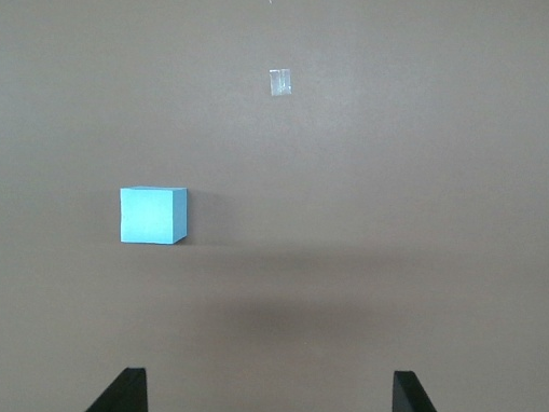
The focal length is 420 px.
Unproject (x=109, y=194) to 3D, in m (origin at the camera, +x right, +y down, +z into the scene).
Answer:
(-0.208, -0.014, 0.539)

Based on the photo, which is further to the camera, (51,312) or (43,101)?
(51,312)

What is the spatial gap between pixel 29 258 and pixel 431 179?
0.526m

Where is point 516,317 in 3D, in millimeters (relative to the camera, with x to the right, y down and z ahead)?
(316, 146, 522)

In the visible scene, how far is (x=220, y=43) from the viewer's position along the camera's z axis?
0.504 meters

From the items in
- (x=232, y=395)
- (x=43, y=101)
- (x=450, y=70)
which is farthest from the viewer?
(x=232, y=395)

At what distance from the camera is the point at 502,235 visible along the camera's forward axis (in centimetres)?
51.0

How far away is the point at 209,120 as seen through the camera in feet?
1.697

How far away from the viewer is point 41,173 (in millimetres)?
541

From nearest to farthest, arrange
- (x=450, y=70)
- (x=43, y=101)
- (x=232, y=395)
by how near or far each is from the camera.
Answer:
(x=450, y=70)
(x=43, y=101)
(x=232, y=395)

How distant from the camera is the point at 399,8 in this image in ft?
1.587

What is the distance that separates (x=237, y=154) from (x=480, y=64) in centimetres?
30.9

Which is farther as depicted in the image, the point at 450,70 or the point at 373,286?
the point at 373,286

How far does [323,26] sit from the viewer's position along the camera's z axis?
493 millimetres

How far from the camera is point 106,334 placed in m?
0.565

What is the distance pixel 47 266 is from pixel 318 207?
0.361 metres

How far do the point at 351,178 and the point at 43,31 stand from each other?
0.408m

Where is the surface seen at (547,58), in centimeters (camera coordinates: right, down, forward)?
(32.2, -17.4, 47.9)

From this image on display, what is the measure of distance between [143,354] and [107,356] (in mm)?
51

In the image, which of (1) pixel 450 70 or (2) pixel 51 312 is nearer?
(1) pixel 450 70

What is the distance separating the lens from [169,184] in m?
0.532

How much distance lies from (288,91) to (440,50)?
185 mm

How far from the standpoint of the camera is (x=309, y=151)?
51.4cm
